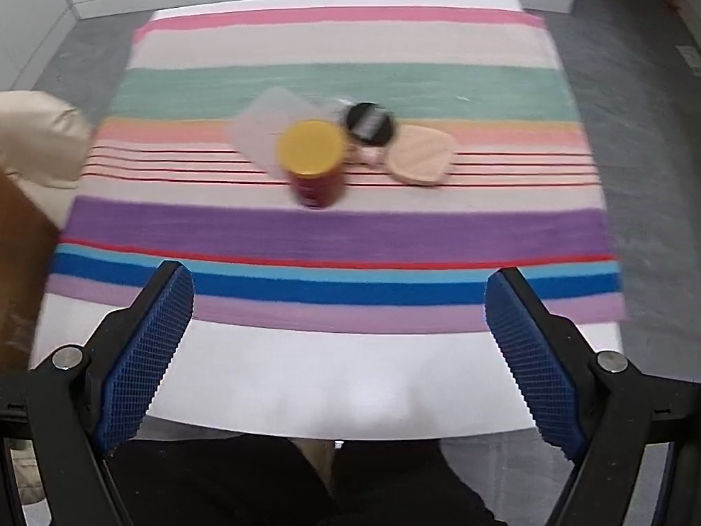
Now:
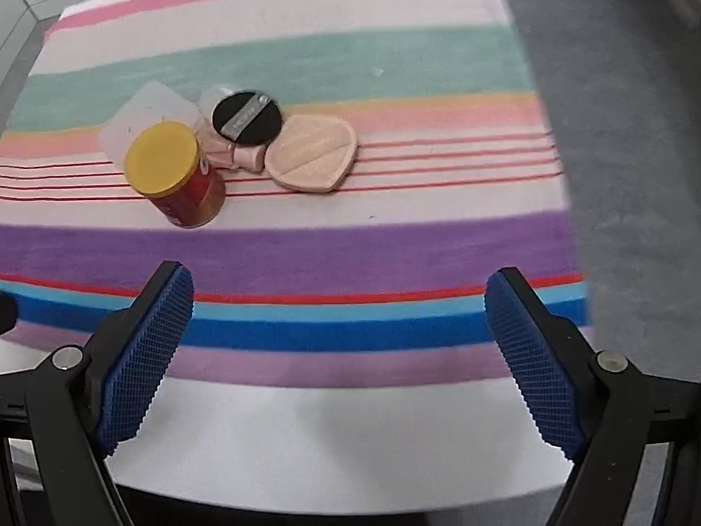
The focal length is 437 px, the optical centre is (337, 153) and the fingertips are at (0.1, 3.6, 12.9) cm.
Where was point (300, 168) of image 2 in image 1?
[414, 166]
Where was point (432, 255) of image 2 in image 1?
[513, 236]
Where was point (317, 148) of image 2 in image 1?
[425, 151]
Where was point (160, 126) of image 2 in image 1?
[310, 122]
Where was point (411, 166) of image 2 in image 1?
[495, 170]
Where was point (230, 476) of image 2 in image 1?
[345, 412]
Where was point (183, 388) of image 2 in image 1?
[310, 338]
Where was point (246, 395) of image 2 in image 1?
[364, 342]
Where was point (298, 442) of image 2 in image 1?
[401, 381]
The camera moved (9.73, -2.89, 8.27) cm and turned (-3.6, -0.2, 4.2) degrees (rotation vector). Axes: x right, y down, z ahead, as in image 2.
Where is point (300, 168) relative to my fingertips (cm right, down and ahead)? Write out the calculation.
In image 1: (414, 166)
Lens distortion: small
Corrected for the turn = (414, 166) rotated by (3.6, 0.2, -4.2) degrees = (415, 133)
Disparity in x = 415 - 300 = 115 px
Pixels from centre = 415 - 337 = 78 px
Depth = (focal length · move right - pixels from centre · move ahead) / disparity = (437 · 9.73 - 78 · 8.27) / 115 = (4252.01 - 645.06) / 115 = 3606.95 / 115 = 31.4 cm
Right of the camera = (x - centre x) · depth / focal length = (300 - 337) · 31.4 / 437 = -2.7 cm
Down from the camera = (y - centre y) · depth / focal length = (168 - 153) · 31.4 / 437 = 1.1 cm
From the fingertips = (right, down, depth) - fingertips = (-2.7, 1.1, 31.4) - (0.1, 3.6, 12.9) = (-2.8, -2.5, 18.5) cm
Between the fingers? no
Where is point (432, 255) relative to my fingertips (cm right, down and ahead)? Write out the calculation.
In image 1: (513, 236)
Lens distortion: too large to triangulate
Depth ≈ 28.1 cm
Right of the camera ≈ 6.3 cm
Down from the camera ≈ 6.8 cm
From the fingertips = (right, down, depth) - fingertips = (6.3, 6.8, 28.1) - (0.1, 3.6, 12.9) = (6.2, 3.2, 15.2) cm
Between the fingers? no
